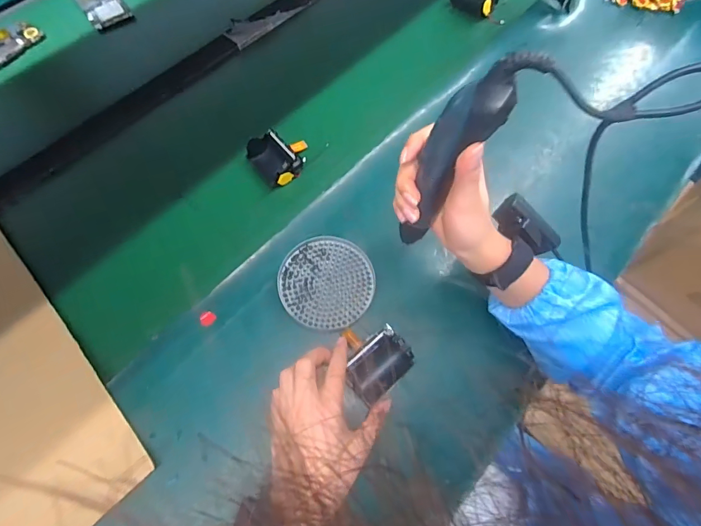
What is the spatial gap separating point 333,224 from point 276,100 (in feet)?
1.21

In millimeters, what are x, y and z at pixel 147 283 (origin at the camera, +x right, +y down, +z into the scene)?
(-255, 26, 486)

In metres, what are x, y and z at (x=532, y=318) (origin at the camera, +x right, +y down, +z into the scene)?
(0.187, 0.057, 0.400)

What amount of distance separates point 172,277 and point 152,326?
6.3cm

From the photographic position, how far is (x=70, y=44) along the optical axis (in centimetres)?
63.9

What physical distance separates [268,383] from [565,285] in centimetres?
34.5

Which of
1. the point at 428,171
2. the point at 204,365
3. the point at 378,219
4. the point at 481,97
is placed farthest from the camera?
the point at 378,219

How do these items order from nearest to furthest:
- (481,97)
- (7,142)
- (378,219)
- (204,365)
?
(481,97)
(204,365)
(378,219)
(7,142)

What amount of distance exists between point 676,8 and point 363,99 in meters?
0.59

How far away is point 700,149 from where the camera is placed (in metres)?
0.56

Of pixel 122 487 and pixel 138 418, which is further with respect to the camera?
pixel 138 418

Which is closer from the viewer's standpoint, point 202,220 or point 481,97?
point 481,97

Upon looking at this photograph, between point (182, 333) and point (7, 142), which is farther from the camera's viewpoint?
point (7, 142)

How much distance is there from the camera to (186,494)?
396 mm

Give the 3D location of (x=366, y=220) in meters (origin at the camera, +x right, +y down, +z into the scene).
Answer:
(0.021, -0.055, 0.507)

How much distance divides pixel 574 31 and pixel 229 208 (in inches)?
26.26

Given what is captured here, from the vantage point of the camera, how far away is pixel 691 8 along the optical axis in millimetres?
687

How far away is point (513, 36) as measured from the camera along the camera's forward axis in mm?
669

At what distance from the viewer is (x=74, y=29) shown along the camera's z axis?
2.104ft

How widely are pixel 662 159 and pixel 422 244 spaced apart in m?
0.37

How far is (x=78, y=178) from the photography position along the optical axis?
55.8 centimetres

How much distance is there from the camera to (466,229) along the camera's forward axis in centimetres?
34.7

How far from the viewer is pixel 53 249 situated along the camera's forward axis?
1.709 feet
